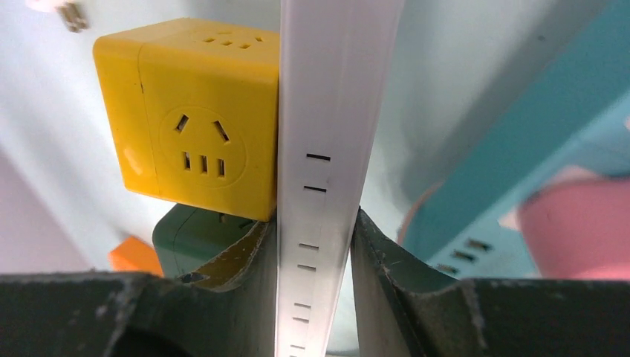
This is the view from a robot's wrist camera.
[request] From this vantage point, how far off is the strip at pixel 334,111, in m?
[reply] 0.090
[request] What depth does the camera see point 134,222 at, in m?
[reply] 0.367
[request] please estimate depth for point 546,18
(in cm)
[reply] 12.0
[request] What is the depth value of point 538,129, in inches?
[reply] 4.2
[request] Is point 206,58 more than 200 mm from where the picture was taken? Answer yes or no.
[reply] no
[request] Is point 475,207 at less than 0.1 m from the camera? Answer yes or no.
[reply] no
